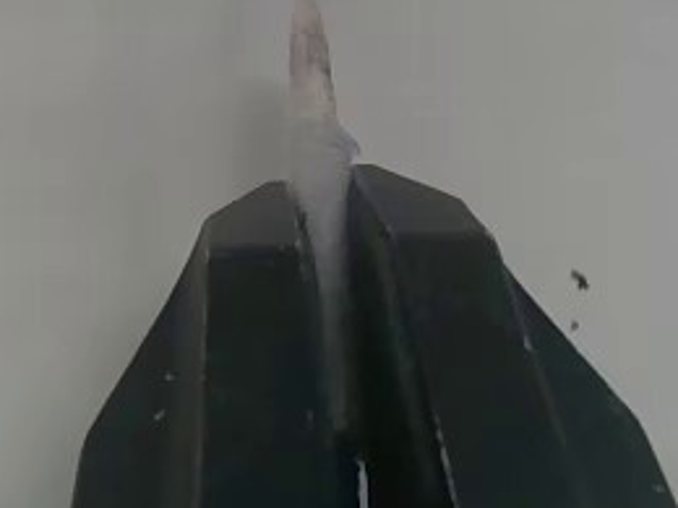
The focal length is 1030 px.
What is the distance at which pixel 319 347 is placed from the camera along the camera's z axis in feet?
0.231

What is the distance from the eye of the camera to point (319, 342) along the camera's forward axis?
0.232 ft

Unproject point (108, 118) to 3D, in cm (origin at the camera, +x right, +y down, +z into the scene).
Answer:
(-2.8, -1.6, 12.1)

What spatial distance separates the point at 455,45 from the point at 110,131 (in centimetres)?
4.7

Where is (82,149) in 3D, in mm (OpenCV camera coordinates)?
(-30, -12, 118)

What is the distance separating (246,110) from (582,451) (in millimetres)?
69

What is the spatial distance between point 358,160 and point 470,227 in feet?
0.148

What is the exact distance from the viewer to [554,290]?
120 millimetres

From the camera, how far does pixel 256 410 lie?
65mm

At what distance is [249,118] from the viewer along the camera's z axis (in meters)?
0.124

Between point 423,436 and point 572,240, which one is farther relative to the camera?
point 572,240

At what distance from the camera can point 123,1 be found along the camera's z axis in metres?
0.130

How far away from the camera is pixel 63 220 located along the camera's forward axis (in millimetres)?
114

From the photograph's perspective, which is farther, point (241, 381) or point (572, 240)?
point (572, 240)

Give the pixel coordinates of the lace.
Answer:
[311, 87]

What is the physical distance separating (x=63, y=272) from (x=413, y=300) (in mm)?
52

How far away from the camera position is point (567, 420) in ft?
0.226
